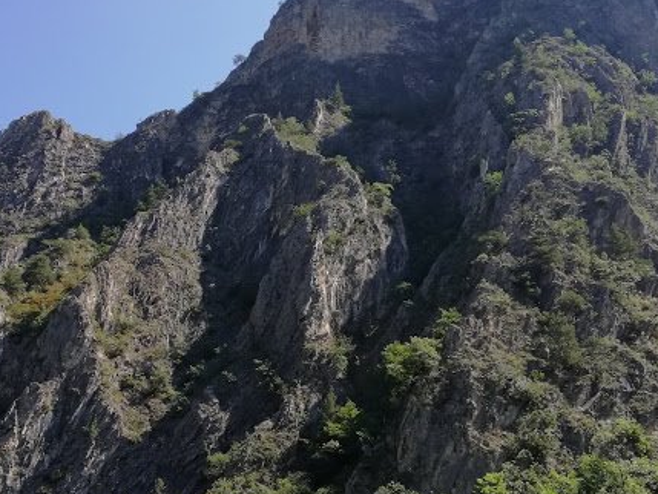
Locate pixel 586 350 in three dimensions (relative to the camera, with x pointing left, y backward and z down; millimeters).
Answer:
(-22602, -77596, 9164)

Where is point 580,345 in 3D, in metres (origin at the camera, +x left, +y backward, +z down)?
(-22.26, -78.27, 8.84)

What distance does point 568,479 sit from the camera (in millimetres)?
63682

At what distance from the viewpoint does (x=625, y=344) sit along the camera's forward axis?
260ft

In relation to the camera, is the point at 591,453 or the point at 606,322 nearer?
the point at 591,453

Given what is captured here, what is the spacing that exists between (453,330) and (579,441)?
1483cm

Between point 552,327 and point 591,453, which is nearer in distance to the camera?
point 591,453

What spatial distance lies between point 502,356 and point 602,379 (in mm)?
8330

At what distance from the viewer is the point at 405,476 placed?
231ft

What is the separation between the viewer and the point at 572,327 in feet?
260

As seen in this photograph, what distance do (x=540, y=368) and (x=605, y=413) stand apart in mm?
6489

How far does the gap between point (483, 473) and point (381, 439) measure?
11.3m

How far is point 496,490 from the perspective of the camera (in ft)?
209

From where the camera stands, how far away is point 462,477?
67965 millimetres

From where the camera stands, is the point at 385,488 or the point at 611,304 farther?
the point at 611,304

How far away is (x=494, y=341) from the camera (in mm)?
77790

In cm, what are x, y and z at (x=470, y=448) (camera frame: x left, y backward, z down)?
(-1108, -6886, 1594)

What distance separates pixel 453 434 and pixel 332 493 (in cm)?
1235

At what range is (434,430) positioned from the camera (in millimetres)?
71622

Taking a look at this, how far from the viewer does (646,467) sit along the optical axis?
64.4 m

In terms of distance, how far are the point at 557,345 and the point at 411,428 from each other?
608 inches
